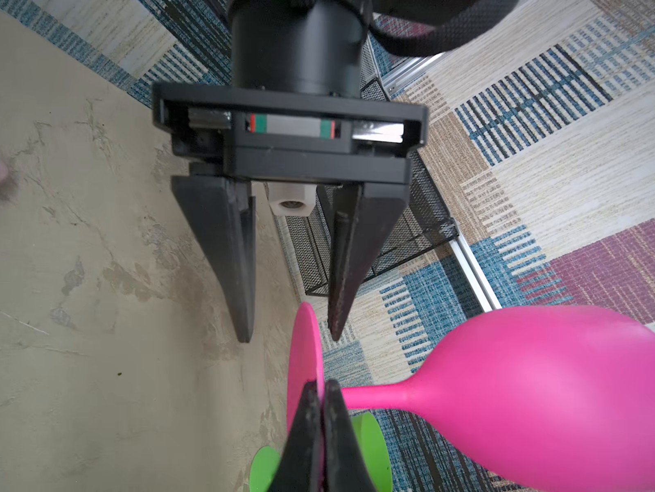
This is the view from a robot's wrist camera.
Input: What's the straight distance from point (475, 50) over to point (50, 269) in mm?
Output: 842 millimeters
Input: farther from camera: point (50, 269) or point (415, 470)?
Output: Point (415, 470)
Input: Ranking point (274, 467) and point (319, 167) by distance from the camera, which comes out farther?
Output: Point (274, 467)
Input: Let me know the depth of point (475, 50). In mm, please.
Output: 640 millimeters
